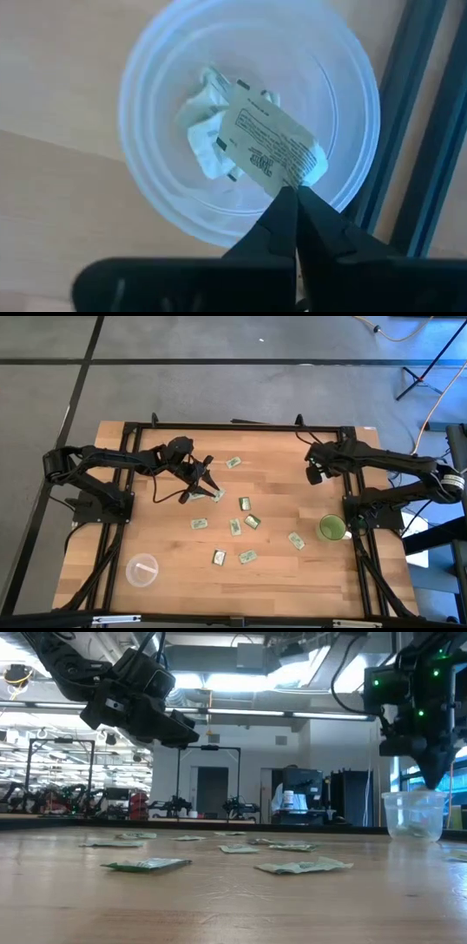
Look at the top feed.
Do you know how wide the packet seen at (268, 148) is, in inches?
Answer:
1.2 in
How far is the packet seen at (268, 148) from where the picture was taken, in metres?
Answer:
0.116 m
